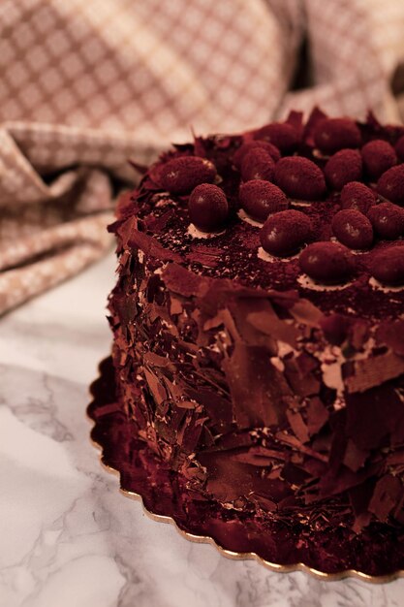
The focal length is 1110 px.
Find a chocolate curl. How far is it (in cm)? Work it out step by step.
Position in the image: (256, 387)
Edges: (239, 343), (269, 425)
Span in the image = sqrt((269 - 239)^2 + (425 - 343)^2) = 87 px
Real span: about 3.3 cm
Distance from the camera = focal length * real span / span in the image = 1110 * 3.3 / 87 = 42.1 cm
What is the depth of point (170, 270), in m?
0.436
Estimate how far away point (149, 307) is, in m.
0.451
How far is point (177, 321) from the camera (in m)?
0.437
